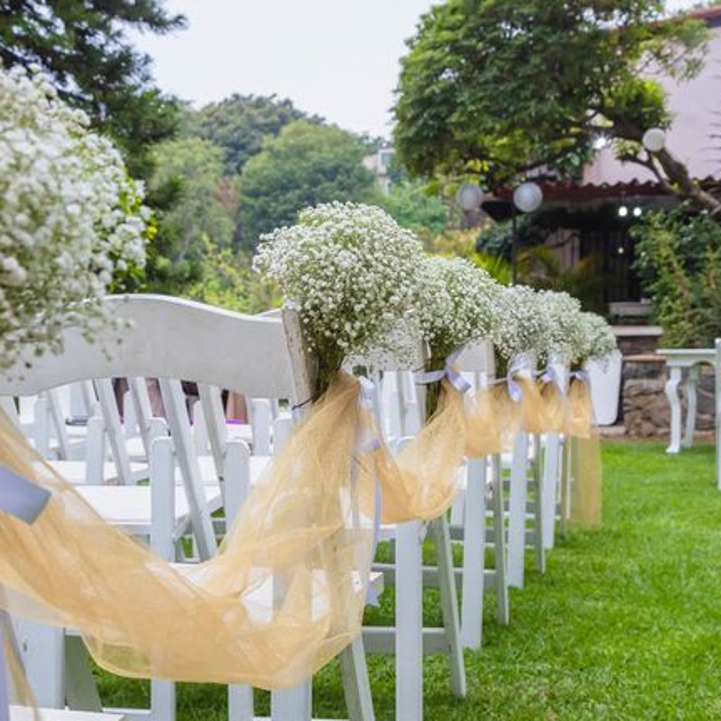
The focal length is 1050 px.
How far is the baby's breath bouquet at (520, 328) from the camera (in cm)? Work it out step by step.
Edges: (511, 285), (511, 361)
Real size: about 30.9 cm
Apparent size = 361 - 285 = 76 px
Depth = focal length * real size / apparent size = 1050 * 30.9 / 76 = 426.9 cm
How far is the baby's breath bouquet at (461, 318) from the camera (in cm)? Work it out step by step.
Edges: (440, 255), (440, 367)
Real size: about 30.1 cm
Apparent size = 367 - 255 = 112 px
Depth = focal length * real size / apparent size = 1050 * 30.1 / 112 = 282.2 cm
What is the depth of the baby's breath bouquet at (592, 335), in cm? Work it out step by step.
Edges: (582, 311), (582, 363)
Real size: about 29.4 cm
Apparent size = 363 - 311 = 52 px
Depth = focal length * real size / apparent size = 1050 * 29.4 / 52 = 593.7 cm
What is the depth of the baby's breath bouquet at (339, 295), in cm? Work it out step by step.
Edges: (307, 207), (401, 346)
Real size: about 29.2 cm
Apparent size = sqrt((401 - 307)^2 + (346 - 207)^2) = 168 px
Depth = focal length * real size / apparent size = 1050 * 29.2 / 168 = 182.5 cm
